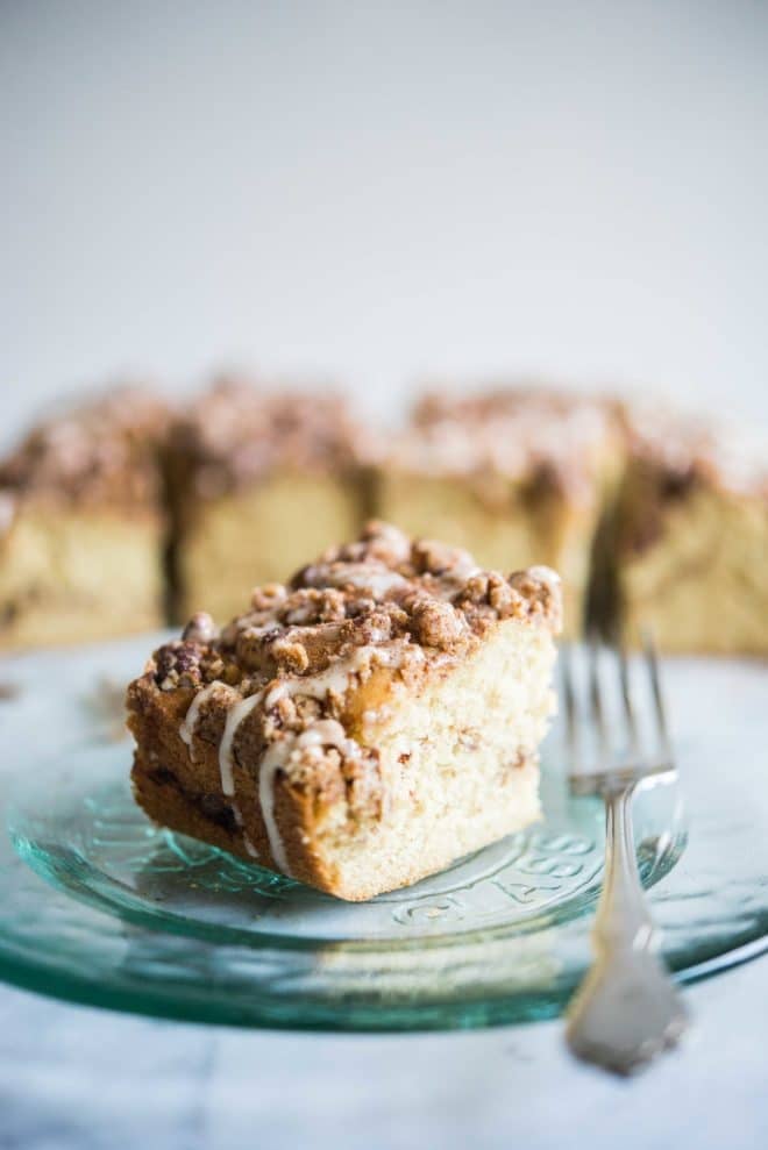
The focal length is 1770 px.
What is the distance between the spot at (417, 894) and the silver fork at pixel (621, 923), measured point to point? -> 0.070 metres
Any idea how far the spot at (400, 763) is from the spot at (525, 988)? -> 0.084 metres
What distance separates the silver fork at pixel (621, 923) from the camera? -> 0.409 metres
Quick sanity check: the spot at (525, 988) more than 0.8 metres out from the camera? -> no
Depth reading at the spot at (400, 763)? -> 0.462 metres
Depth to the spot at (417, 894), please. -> 0.461 metres
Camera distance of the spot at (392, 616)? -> 0.479 metres
